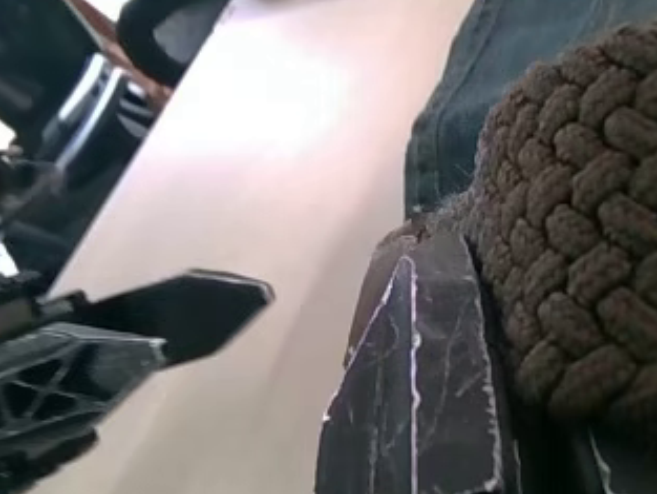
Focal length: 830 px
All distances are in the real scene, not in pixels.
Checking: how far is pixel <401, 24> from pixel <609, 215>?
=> Approx. 39.5 cm
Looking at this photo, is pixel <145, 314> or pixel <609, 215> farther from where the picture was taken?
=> Pixel <145, 314>
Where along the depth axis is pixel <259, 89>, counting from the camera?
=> Approx. 58.2 cm
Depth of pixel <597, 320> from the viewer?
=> Approx. 6.1 cm
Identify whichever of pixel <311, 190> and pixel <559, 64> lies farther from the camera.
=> Pixel <311, 190>
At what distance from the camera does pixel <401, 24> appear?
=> Approx. 43.8 cm
